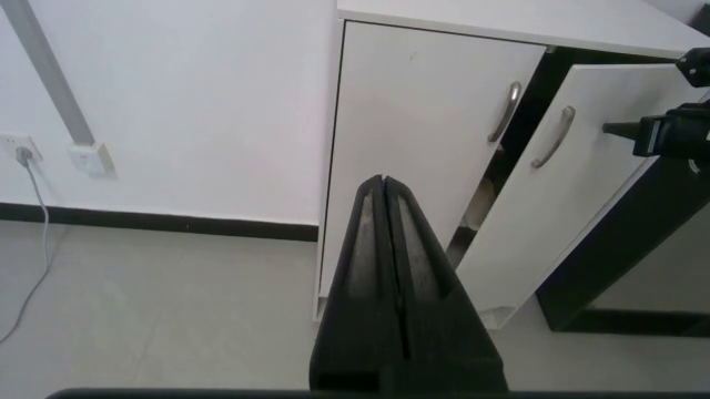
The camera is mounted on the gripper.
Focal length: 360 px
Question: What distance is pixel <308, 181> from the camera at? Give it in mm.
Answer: 928mm

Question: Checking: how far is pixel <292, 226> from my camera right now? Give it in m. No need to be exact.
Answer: 1.04m

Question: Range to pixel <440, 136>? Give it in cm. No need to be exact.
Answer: 50cm

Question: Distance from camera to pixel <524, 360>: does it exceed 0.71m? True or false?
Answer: True

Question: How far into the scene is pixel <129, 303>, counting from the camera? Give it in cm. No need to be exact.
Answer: 90cm

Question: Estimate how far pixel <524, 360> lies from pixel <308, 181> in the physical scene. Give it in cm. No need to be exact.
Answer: 72cm

